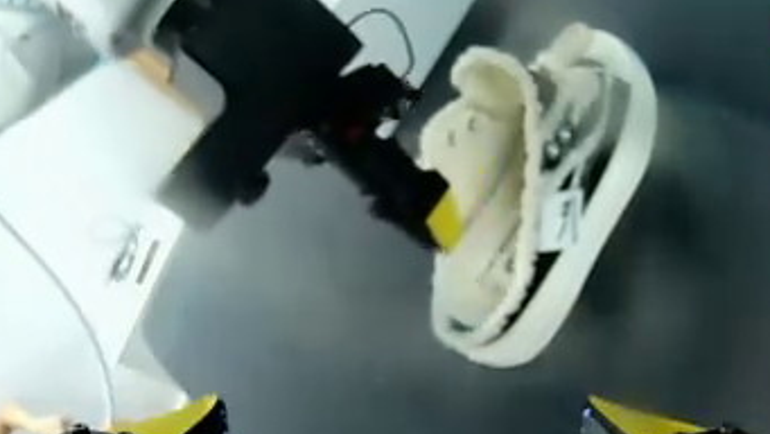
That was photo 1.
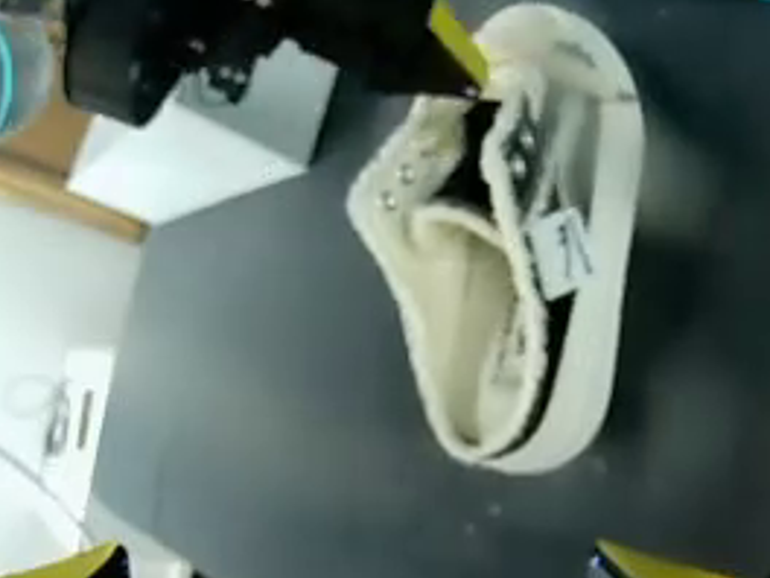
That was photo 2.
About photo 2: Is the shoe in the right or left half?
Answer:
Right.
